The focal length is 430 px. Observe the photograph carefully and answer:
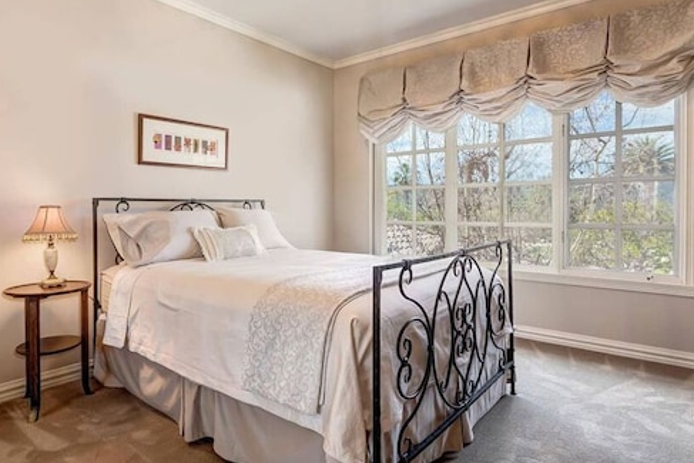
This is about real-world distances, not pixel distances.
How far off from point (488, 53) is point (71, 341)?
3.83 m

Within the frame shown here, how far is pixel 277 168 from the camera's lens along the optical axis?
4.17 metres

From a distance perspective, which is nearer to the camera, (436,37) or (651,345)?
(651,345)

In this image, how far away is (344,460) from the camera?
1421 mm

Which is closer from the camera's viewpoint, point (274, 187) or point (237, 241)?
point (237, 241)

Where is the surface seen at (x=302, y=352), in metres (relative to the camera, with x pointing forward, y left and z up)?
(1.59, 0.17, -0.44)

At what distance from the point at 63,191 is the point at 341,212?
9.37 feet

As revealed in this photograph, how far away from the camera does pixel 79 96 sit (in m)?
2.65

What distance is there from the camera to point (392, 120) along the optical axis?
14.3 feet

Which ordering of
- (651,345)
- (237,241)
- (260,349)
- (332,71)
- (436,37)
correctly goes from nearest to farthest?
(260,349)
(237,241)
(651,345)
(436,37)
(332,71)

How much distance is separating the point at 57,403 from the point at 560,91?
4.04 metres

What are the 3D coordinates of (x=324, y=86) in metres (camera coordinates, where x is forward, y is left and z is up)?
(4.71, 0.27, 1.63)

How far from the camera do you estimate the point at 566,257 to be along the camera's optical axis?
3.66 metres

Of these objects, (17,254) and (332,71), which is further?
(332,71)

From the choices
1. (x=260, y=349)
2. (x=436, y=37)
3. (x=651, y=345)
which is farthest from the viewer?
(x=436, y=37)

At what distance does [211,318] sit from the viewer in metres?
1.91

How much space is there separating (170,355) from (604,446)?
6.92 feet

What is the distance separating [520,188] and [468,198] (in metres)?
0.46

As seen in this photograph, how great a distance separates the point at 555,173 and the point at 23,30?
393cm

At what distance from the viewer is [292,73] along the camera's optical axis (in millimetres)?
4292

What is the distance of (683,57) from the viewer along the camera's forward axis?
299 centimetres

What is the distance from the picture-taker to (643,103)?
125 inches

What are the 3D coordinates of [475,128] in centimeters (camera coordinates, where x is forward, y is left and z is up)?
(406, -117, 96)
